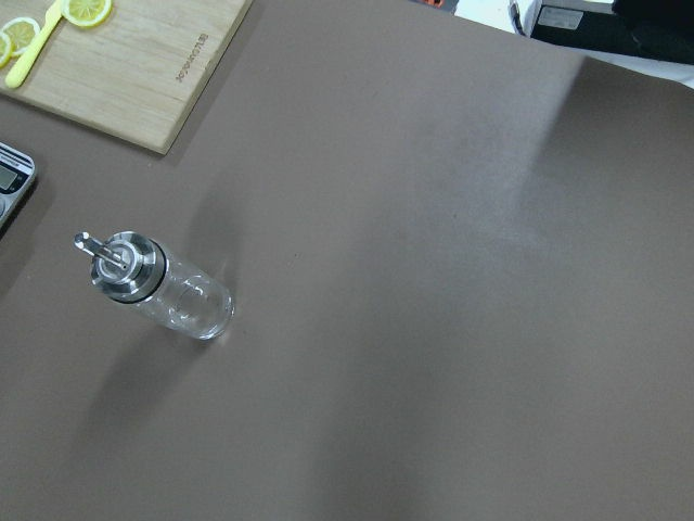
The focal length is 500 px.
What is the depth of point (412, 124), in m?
0.564
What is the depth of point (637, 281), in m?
0.492
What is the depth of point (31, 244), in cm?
56.7
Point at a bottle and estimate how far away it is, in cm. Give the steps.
Position in the image: (136, 270)
Edge pixels: (136, 309), (167, 248)
Size in the image = √((167 − 136)² + (309 − 248)²) = 68 px
Real size ≈ 5.3 cm
Depth = focal length × real size / size in the image = 500 × 5.3 / 68 = 39.0 cm
